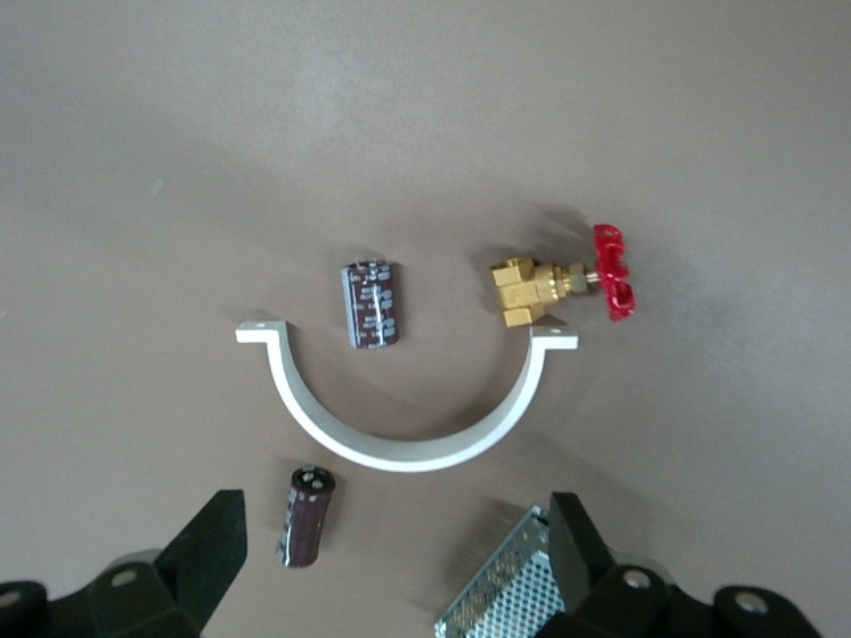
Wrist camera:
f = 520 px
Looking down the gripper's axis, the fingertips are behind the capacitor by 12.8 centimeters.
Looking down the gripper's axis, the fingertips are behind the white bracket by 17.2 centimeters.
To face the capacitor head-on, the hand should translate 2.1 centimeters left and 6.4 centimeters up.
